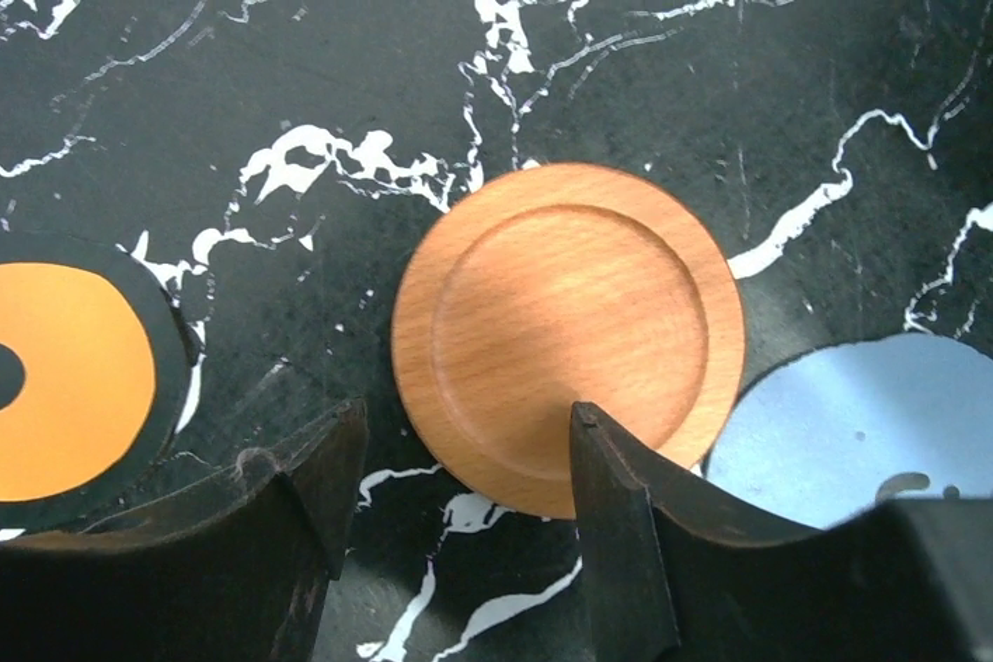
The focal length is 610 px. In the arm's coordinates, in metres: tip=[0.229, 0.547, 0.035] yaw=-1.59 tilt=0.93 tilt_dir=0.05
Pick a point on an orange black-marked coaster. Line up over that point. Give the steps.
Orange black-marked coaster: at (45, 361)
Spot straight below the gripper: (466, 412)
Offset right in the image ≈ -0.116 m
Offset up in the image ≈ 0.014 m
Image right, in the arm's axes = (cos(yaw), sin(yaw)) = (cos(-1.59), sin(-1.59)) = (-0.019, -1.000)
Image up, in the arm's axes = (-sin(yaw), cos(yaw)) = (1.000, -0.019)
Move = offset right × image right + offset up × image up = -0.116 × (-0.019, -1.000) + 0.014 × (1.000, -0.019) = (0.016, 0.116) m
Target = tip + move = (0.229, 0.547) + (0.016, 0.116) = (0.245, 0.663) m
Length of the move = √(0.016² + 0.116²) = 0.117 m
Lined up already (within 0.02 m)? 0.117 ≥ 0.02, so no
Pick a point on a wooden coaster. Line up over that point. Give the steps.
Wooden coaster: at (570, 302)
Spot straight below the gripper: (466, 412)
Offset right in the image ≈ 0.027 m
Offset up in the image ≈ 0.028 m
Image right, in the arm's axes = (cos(yaw), sin(yaw)) = (cos(-1.59), sin(-1.59)) = (-0.019, -1.000)
Image up, in the arm's axes = (-sin(yaw), cos(yaw)) = (1.000, -0.019)
Move = offset right × image right + offset up × image up = 0.027 × (-0.019, -1.000) + 0.028 × (1.000, -0.019) = (0.027, -0.028) m
Target = tip + move = (0.229, 0.547) + (0.027, -0.028) = (0.256, 0.519) m
Length of the move = √(0.027² + (-0.028)²) = 0.039 m
Lined up already (within 0.02 m)? 0.039 ≥ 0.02, so no
